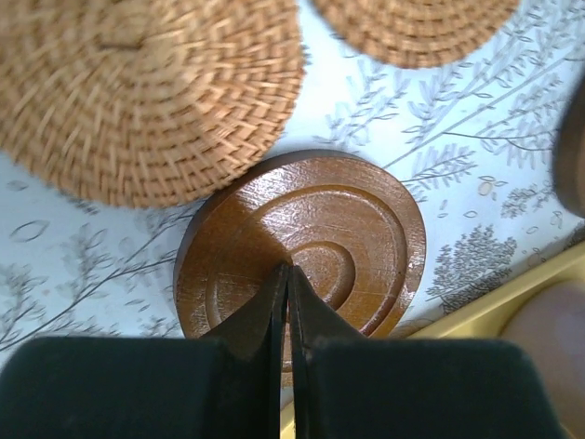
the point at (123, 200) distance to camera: 12 cm.
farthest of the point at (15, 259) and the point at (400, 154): The point at (400, 154).
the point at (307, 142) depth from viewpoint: 14 cm.
